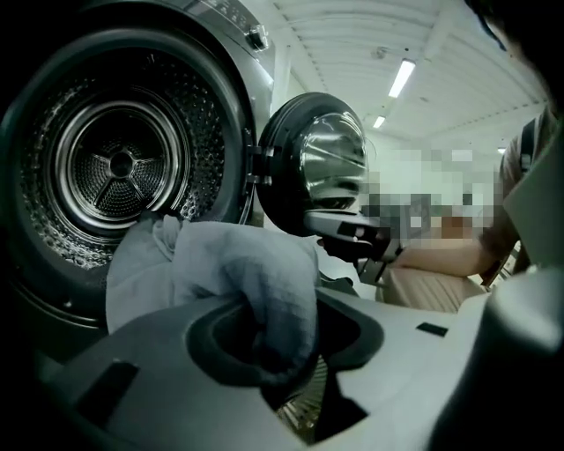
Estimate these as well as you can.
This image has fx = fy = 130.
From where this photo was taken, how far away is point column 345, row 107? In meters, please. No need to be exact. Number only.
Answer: 0.30
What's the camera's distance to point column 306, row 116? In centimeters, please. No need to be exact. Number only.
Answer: 26
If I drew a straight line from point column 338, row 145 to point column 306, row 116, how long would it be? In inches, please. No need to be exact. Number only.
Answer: 5
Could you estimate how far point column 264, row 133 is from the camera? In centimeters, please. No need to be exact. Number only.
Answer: 26
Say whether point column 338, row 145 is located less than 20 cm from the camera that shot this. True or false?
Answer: False.
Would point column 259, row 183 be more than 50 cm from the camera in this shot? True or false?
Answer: False.
